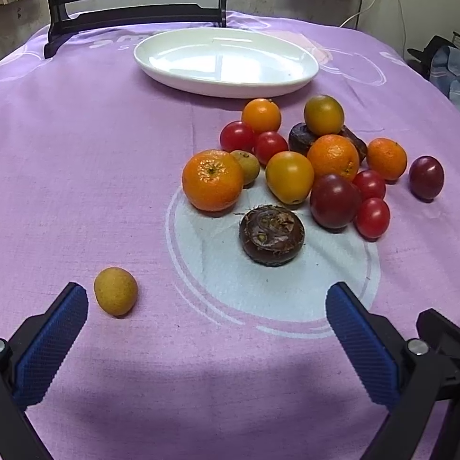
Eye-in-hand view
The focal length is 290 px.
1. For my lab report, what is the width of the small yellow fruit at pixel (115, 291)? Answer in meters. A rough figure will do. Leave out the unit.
0.03
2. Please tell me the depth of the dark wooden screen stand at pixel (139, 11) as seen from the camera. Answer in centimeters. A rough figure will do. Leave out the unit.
48
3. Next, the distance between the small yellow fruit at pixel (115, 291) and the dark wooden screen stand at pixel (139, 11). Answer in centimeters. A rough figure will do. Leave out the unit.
55
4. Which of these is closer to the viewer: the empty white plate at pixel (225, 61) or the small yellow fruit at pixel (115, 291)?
small yellow fruit
